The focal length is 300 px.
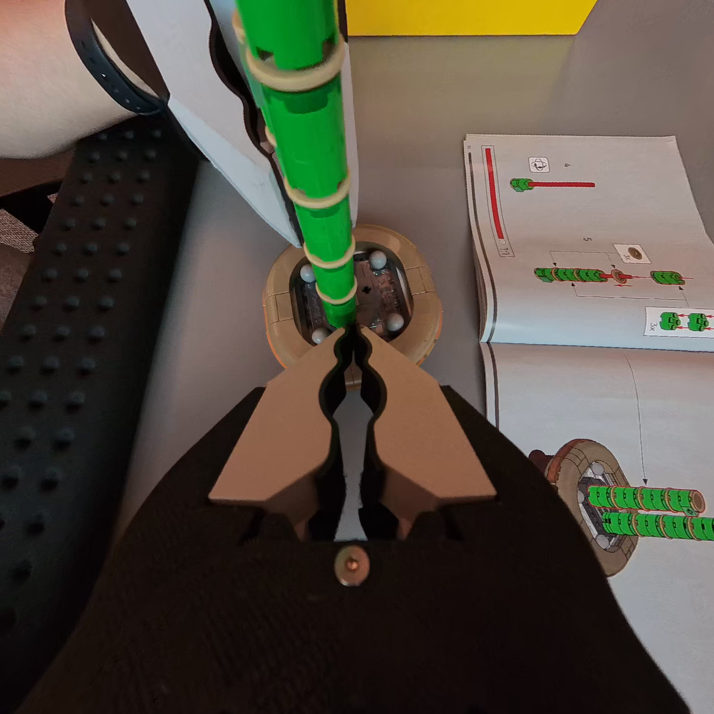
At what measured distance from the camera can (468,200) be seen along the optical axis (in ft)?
0.793

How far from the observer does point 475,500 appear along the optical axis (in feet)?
0.211

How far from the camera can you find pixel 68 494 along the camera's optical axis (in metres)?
0.165

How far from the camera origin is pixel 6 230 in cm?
77.6

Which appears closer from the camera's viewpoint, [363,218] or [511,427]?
[511,427]

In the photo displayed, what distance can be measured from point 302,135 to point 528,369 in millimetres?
191

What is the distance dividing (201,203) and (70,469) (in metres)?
0.208

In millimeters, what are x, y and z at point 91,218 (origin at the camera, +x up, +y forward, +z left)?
(102, 219, 195)

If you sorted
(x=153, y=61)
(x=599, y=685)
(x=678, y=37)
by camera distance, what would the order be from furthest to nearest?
(x=678, y=37)
(x=153, y=61)
(x=599, y=685)

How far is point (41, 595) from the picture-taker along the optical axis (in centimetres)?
15.2

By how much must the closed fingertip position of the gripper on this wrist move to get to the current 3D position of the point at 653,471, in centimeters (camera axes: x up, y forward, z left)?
(-8.2, 2.6, -17.9)

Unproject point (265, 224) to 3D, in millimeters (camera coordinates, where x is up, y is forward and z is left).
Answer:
(106, 240, 73)

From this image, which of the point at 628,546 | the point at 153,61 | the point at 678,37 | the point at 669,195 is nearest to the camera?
the point at 153,61

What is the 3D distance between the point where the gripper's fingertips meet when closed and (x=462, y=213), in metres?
0.158

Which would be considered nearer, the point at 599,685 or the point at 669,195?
the point at 599,685

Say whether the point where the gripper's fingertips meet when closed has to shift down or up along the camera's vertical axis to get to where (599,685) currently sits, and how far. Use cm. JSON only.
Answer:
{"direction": "down", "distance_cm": 5.6}

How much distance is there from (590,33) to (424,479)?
47.1cm

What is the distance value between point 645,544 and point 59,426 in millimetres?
344

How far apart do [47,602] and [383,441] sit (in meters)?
0.206

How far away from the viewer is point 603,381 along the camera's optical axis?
19.3cm

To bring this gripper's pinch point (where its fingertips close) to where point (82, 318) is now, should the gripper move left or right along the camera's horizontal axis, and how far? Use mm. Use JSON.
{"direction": "left", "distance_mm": 178}

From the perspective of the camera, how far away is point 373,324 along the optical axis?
15.9 cm

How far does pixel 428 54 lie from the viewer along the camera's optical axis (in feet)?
0.969

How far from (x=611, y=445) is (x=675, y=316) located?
9.5 centimetres

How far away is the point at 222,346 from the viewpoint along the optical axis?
0.211 metres

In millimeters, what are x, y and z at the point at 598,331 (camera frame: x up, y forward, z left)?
(16, 197, -159)

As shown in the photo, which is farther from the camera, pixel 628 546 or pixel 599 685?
pixel 628 546
